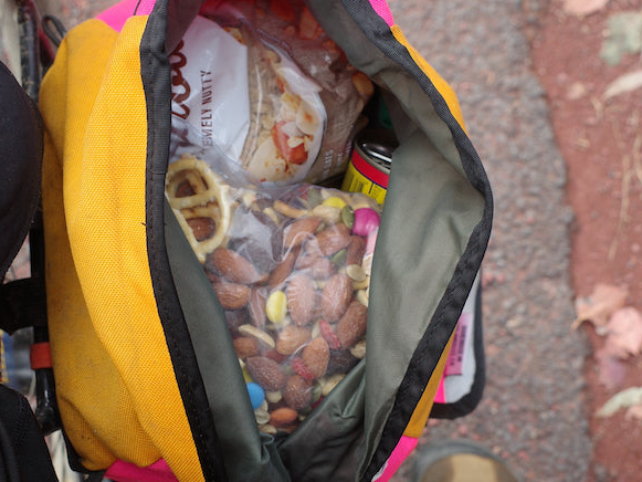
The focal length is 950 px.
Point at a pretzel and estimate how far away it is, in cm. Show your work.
Location: (199, 203)
Edge pixels: (185, 157), (212, 249)
Size in the image = √((212 - 185)² + (249 - 157)²) = 96 px
True size ≈ 5.6 cm
Depth = focal length · true size / size in the image = 950 · 5.6 / 96 = 55.4 cm
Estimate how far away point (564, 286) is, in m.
0.878
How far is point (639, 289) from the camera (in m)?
0.873
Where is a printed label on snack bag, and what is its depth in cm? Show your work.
Location: (208, 92)
Edge pixels: (206, 159), (209, 21)
Size in the image = √((209 - 206)² + (159 - 21)²) = 138 px
True size ≈ 8.2 cm
Depth = focal length · true size / size in the image = 950 · 8.2 / 138 = 56.4 cm
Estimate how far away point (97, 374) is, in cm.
51.0
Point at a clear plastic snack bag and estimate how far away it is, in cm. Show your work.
Location: (281, 280)
Edge pixels: (191, 155), (326, 394)
Size in the image = √((326 - 191)² + (394 - 155)²) = 274 px
True size ≈ 15.5 cm
Depth = focal length · true size / size in the image = 950 · 15.5 / 274 = 53.7 cm
